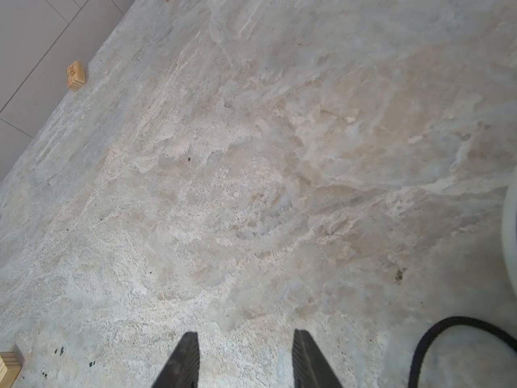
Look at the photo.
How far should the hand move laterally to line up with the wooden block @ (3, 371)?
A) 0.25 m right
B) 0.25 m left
B
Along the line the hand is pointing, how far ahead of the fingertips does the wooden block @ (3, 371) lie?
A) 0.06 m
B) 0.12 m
B
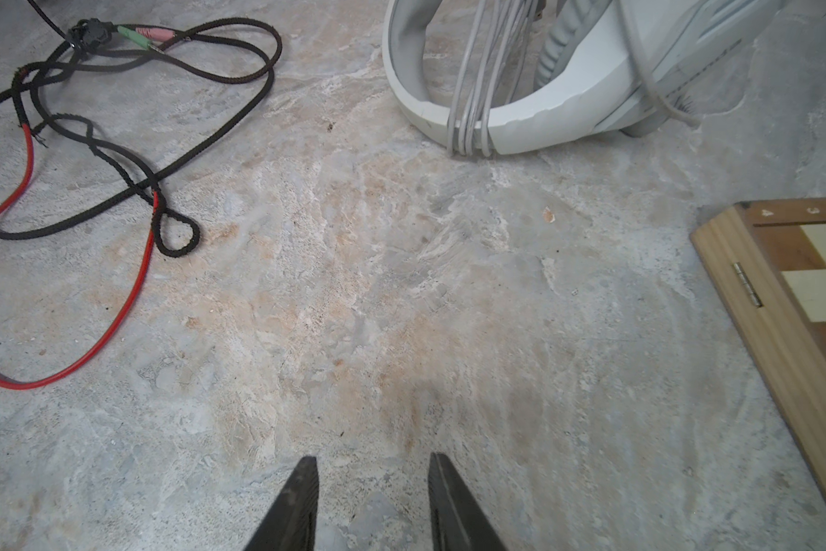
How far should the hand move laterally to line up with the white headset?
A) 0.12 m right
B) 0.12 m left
A
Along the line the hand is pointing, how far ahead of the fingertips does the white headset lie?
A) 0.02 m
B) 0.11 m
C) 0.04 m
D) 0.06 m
B
